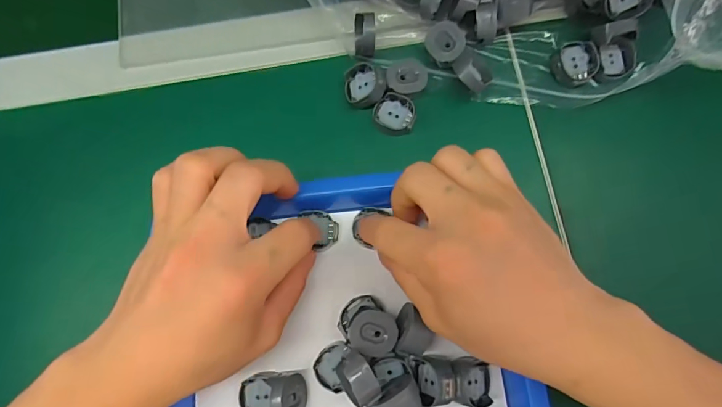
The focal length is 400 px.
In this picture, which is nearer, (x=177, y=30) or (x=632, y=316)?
(x=632, y=316)

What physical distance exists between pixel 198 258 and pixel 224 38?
189 millimetres

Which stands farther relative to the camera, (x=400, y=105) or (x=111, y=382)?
(x=400, y=105)

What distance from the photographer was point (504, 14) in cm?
27.8

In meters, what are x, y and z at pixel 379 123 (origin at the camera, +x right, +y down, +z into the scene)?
(0.013, -0.055, 0.279)

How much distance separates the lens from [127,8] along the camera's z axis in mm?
296

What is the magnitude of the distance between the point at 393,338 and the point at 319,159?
128 mm

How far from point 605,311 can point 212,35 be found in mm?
299

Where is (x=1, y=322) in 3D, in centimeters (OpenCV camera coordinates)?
(-25.5, 8.5, 28.7)

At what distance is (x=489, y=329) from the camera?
0.181 m

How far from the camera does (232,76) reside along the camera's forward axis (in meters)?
0.294

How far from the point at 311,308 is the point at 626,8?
0.285 m

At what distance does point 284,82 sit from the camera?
0.289 meters

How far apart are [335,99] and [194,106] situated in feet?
0.344

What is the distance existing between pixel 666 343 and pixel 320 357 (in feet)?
0.569

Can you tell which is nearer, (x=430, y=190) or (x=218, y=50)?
(x=430, y=190)

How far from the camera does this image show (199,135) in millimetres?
296

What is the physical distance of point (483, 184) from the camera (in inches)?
7.94

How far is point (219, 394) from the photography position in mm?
246

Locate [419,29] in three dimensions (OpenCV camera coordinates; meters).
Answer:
(0.042, -0.124, 0.290)

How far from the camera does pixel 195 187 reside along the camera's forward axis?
18.7cm

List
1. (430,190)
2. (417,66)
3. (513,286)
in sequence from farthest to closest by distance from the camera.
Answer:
(417,66) > (430,190) > (513,286)

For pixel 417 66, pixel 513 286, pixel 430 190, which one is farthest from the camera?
pixel 417 66
